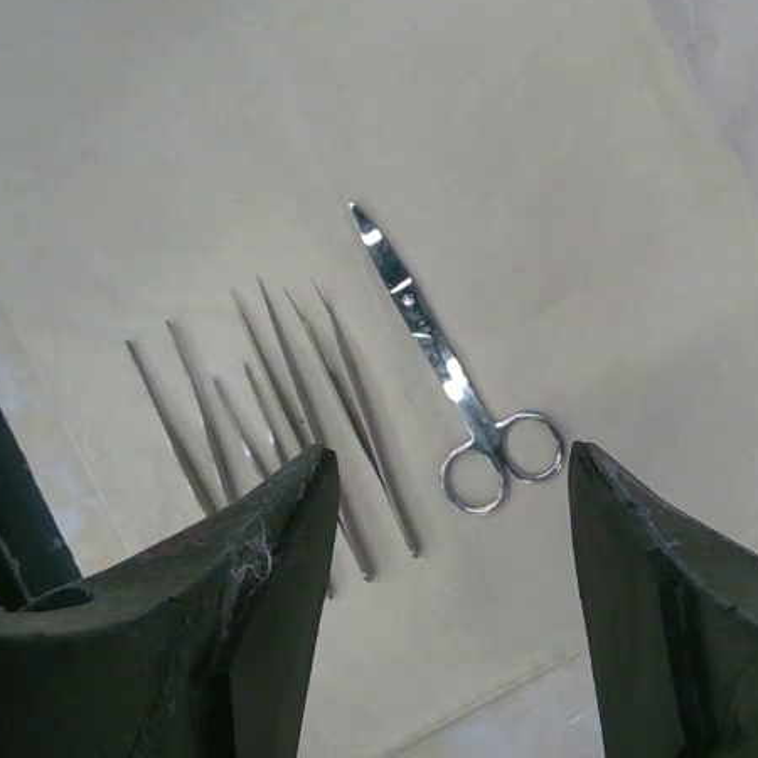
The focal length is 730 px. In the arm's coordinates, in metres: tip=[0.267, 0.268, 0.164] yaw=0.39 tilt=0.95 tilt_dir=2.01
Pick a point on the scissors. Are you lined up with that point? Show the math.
Scissors: pixel (489, 430)
Spot straight below the gripper: (480, 437)
Error right in the image: about 0.003 m
Error up in the image: about 0.003 m
Image right, in the arm's axes = (cos(yaw), sin(yaw)) = (cos(0.39), sin(0.39)) = (0.925, 0.380)
Image up, in the arm's axes = (-sin(yaw), cos(yaw)) = (-0.380, 0.925)
Move = error right * image right + error up * image up = 0.003 * (0.925, 0.380) + 0.003 * (-0.380, 0.925) = (0.002, 0.004) m
Target = tip + move = (0.267, 0.268) + (0.002, 0.004) = (0.269, 0.272) m
Length of the move = sqrt(0.002^2 + 0.004^2) = 0.004 m
Lined up (within 0.02 m)? 0.004 < 0.02, so yes
